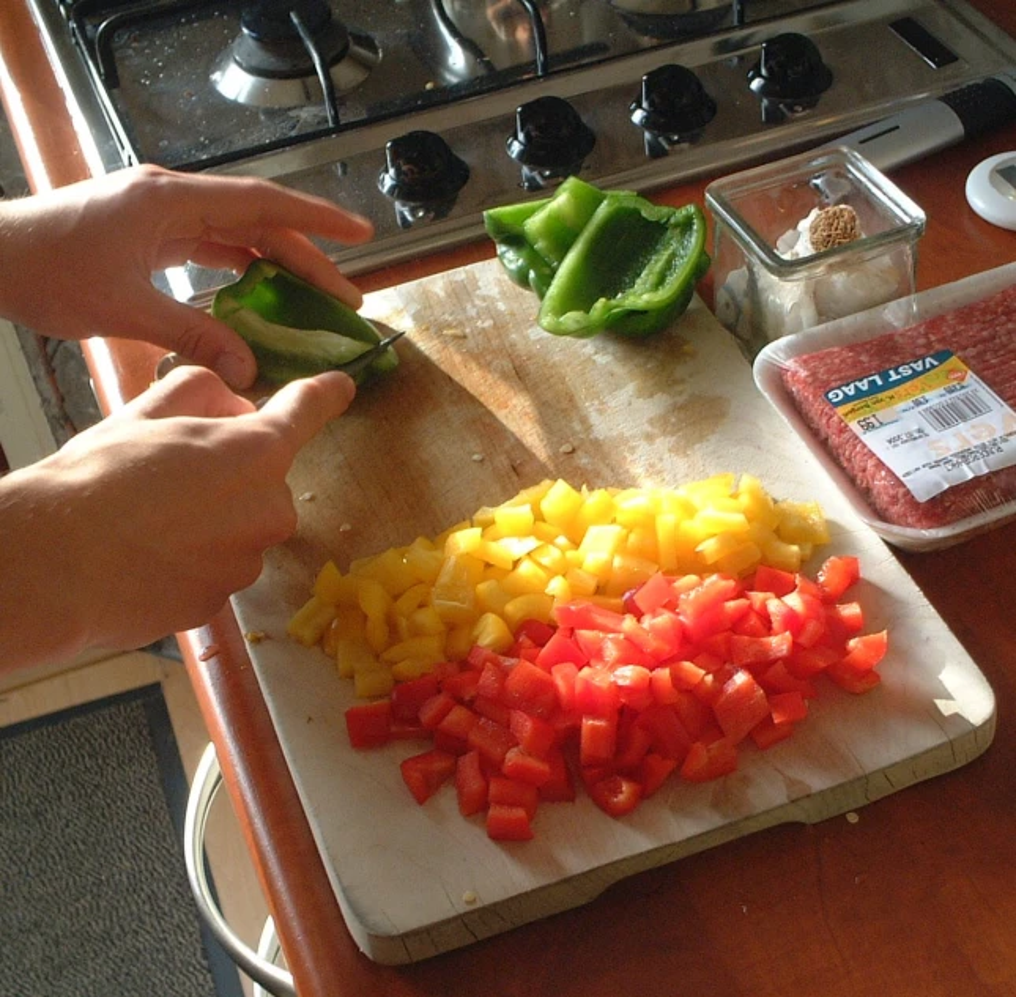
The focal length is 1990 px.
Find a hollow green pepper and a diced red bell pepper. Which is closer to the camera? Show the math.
Hollow green pepper: at (602, 259), depth ≈ 84.8 cm
Diced red bell pepper: at (741, 706), depth ≈ 68.8 cm
Depths: 68.8 < 84.8
Closer: diced red bell pepper
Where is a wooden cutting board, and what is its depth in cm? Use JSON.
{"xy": [481, 457], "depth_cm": 80.2}
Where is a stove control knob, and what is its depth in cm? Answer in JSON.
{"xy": [421, 169], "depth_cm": 89.2}
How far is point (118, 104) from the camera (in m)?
0.953
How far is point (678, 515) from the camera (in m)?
0.743
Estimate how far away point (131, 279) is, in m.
0.793
